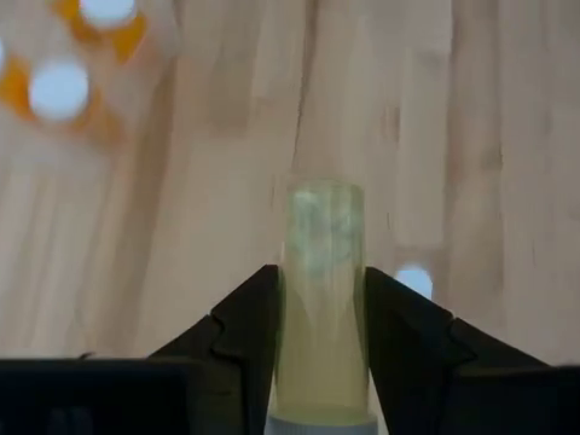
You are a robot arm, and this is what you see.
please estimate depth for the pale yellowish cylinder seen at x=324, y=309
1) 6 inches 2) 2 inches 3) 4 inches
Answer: 3
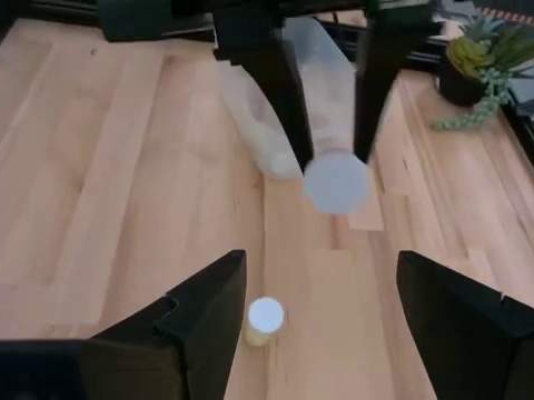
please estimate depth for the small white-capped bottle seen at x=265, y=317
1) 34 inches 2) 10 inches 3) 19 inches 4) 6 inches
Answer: 2
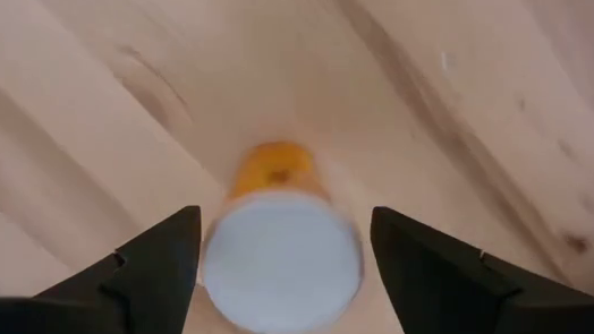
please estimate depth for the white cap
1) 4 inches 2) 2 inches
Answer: 1
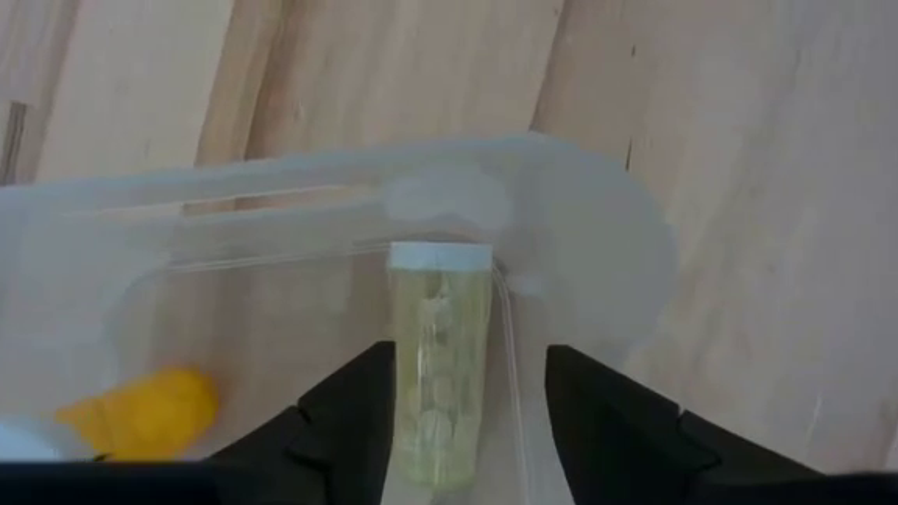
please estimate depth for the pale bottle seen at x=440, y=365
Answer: 5 inches
